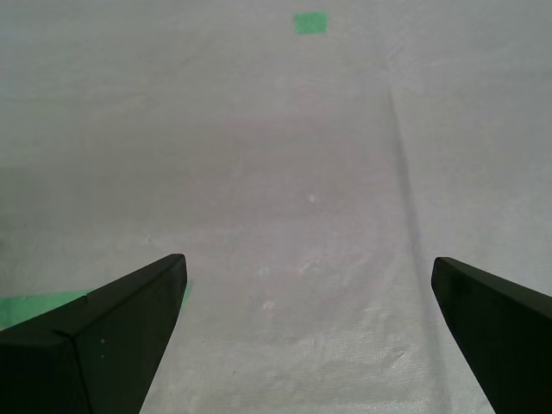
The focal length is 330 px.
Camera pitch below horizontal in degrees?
76
